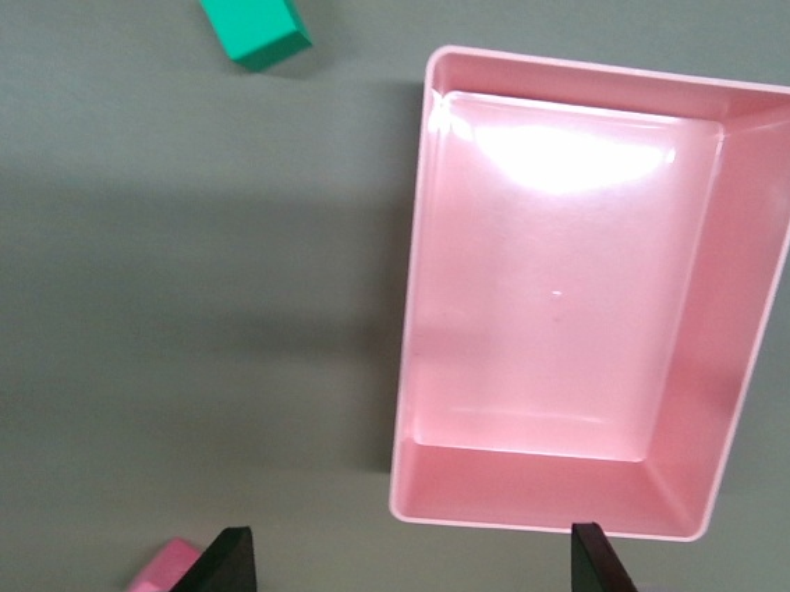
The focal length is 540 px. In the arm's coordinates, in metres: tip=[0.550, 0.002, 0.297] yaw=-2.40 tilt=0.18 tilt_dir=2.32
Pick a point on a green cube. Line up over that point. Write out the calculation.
Green cube: pixel (258, 31)
Where the gripper would land: (431, 302)
Offset right in the image ≈ -0.106 m
Offset up in the image ≈ 0.192 m
Image right, in the arm's axes = (cos(yaw), sin(yaw)) = (cos(-2.40), sin(-2.40)) = (-0.737, -0.675)
Image up, in the arm's axes = (-sin(yaw), cos(yaw)) = (0.675, -0.737)
Move = offset right × image right + offset up × image up = -0.106 × (-0.737, -0.675) + 0.192 × (0.675, -0.737) = (0.208, -0.070) m
New position = tip + move = (0.550, 0.002) + (0.208, -0.070) = (0.758, -0.068) m
Distance to move = √(0.208² + (-0.070)²) = 0.219 m
Lined up to begin with (within 0.02 m)? 0.219 ≥ 0.02, so no
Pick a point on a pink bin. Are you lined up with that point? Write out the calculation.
Pink bin: pixel (605, 209)
Where the gripper would land: (431, 302)
Offset right in the image ≈ 0.139 m
Offset up in the image ≈ 0.075 m
Image right, in the arm's axes = (cos(yaw), sin(yaw)) = (cos(-2.40), sin(-2.40)) = (-0.737, -0.675)
Image up, in the arm's axes = (-sin(yaw), cos(yaw)) = (0.675, -0.737)
Move = offset right × image right + offset up × image up = 0.139 × (-0.737, -0.675) + 0.075 × (0.675, -0.737) = (-0.052, -0.149) m
New position = tip + move = (0.550, 0.002) + (-0.052, -0.149) = (0.498, -0.147) m
Distance to move = √((-0.052)² + (-0.149)²) = 0.158 m
Lined up (within 0.02 m)? 0.158 ≥ 0.02, so no
